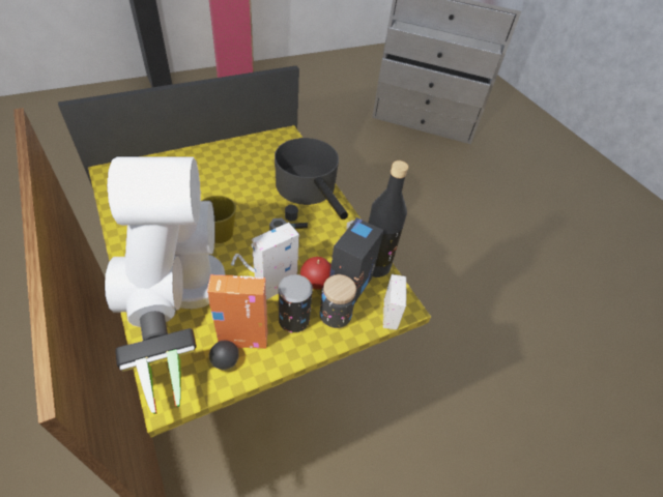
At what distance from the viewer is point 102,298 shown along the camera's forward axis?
134.9 cm

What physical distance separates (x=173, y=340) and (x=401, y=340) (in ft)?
3.913

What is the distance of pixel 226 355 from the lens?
84.2 cm

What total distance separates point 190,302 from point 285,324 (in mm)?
206

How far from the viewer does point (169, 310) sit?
2.659ft

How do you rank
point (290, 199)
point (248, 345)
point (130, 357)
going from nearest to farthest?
point (130, 357), point (248, 345), point (290, 199)

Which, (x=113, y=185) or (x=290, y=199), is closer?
(x=113, y=185)

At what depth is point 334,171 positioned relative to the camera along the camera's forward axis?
1.165 m

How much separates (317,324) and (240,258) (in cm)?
24.8

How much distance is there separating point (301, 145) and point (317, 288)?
45.8cm

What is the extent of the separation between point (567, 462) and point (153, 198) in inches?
63.46

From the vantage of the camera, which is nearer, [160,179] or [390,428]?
[160,179]

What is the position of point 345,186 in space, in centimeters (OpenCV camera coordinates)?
(7.4, -32.7, 239.2)

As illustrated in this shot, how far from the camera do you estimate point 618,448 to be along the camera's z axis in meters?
1.595

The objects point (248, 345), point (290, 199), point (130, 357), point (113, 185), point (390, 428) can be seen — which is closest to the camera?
point (113, 185)

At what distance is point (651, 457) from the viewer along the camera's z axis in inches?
62.40

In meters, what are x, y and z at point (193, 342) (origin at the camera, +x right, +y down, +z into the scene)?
(-0.238, 0.161, 0.776)

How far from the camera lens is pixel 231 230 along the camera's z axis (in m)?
1.077

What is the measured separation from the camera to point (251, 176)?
49.54 inches

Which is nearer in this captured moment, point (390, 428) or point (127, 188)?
point (127, 188)

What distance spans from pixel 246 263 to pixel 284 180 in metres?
0.251

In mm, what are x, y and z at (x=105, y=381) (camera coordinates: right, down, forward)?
(-511, 301, 1018)

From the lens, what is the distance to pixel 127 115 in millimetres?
1173
